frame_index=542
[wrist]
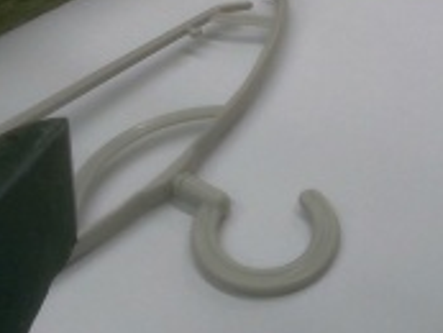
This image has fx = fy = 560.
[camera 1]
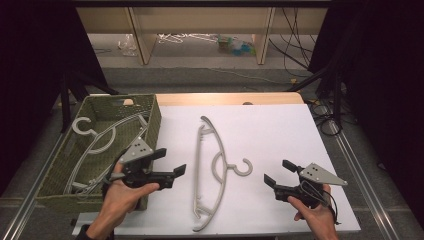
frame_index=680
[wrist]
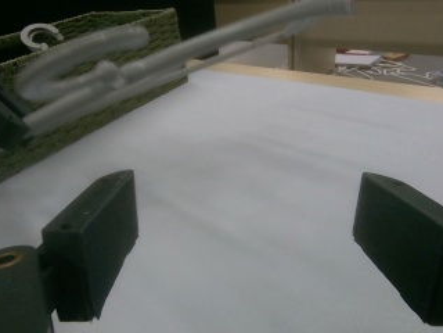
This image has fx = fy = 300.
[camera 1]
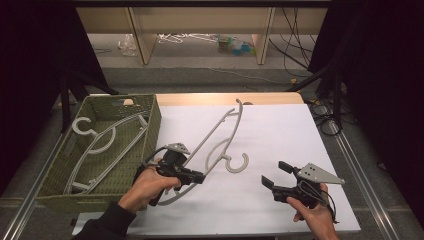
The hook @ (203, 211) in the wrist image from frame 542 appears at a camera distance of 10.2 in.
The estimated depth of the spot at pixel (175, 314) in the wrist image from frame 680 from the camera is 7.8 in.
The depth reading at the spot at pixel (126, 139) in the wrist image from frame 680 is 15.6 in.
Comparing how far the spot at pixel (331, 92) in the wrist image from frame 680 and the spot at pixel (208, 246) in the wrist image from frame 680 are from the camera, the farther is the spot at pixel (331, 92) in the wrist image from frame 680.
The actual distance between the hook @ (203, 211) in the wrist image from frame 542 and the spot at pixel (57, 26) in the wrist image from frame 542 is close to 10.0 in.
